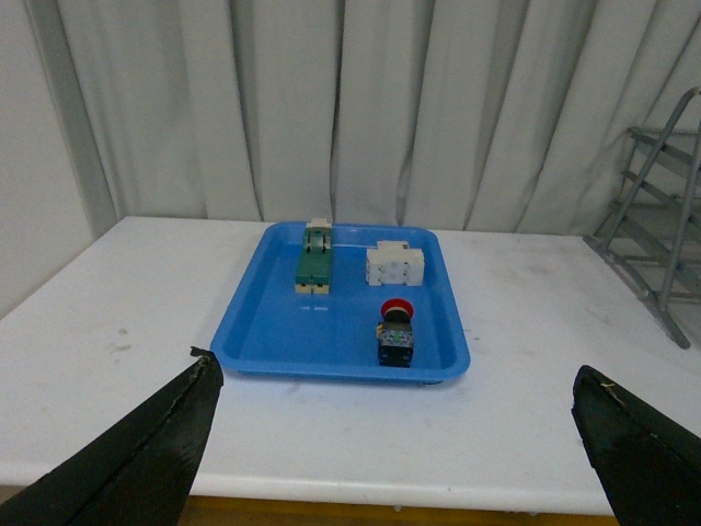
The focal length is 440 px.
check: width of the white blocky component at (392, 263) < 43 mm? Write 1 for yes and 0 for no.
0
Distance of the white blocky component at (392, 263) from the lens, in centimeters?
About 58.2 cm
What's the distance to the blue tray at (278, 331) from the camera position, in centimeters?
About 51.2 cm
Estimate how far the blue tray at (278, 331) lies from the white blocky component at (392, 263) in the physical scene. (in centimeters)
About 17.6 cm
